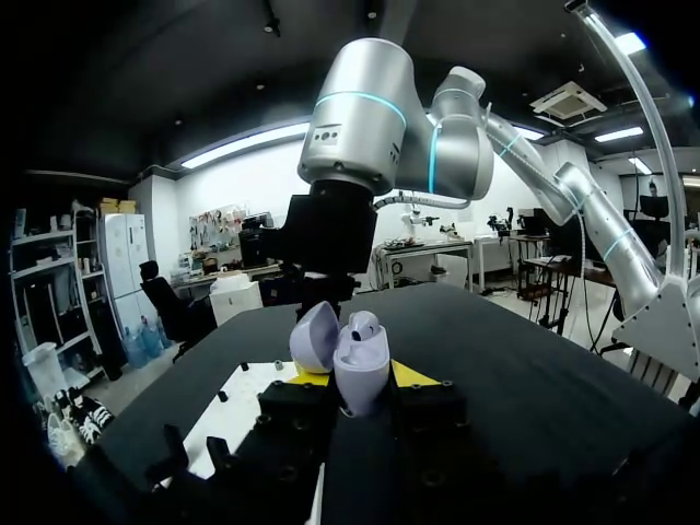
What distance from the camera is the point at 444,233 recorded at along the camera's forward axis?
8.309ft

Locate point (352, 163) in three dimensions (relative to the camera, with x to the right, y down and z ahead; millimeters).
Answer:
(-11, -89, 168)

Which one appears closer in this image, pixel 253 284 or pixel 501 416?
pixel 501 416

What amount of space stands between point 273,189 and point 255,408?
3222mm

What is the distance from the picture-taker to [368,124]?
0.542ft

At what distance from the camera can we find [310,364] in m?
0.097

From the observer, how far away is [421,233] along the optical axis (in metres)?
2.730

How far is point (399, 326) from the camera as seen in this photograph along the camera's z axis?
1.426 feet

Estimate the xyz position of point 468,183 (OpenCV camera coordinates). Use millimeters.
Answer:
(117, -106, 230)

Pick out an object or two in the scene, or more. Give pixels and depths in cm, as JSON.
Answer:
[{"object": "lid", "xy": [316, 334], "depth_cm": 10.3}]

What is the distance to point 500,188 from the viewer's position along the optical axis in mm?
2955

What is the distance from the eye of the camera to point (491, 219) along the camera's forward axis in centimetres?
271.0

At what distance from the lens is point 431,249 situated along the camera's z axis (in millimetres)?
2258

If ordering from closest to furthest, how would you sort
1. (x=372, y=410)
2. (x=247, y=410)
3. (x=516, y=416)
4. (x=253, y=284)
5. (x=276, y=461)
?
(x=276, y=461) < (x=372, y=410) < (x=516, y=416) < (x=247, y=410) < (x=253, y=284)

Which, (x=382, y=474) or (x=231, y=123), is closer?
(x=382, y=474)

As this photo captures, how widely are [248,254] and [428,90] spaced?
3.187 m

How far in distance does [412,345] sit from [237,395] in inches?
10.70

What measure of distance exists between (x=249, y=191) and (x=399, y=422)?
351.5 cm
